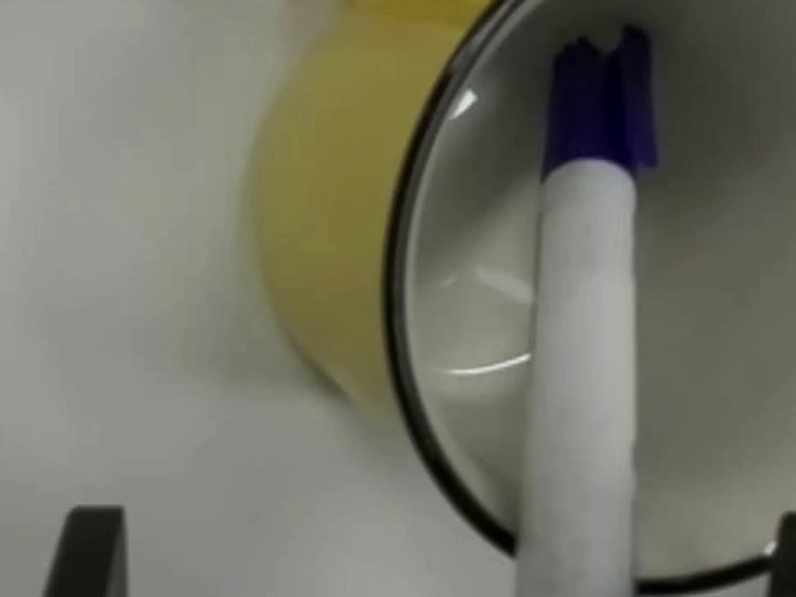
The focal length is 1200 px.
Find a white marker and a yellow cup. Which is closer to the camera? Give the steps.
White marker: at (579, 390), depth ≈ 16.4 cm
Yellow cup: at (330, 194), depth ≈ 21.5 cm
Depths: 16.4 < 21.5
Closer: white marker
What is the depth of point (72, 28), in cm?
21.5
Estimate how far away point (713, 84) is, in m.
0.200
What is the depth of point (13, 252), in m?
0.224
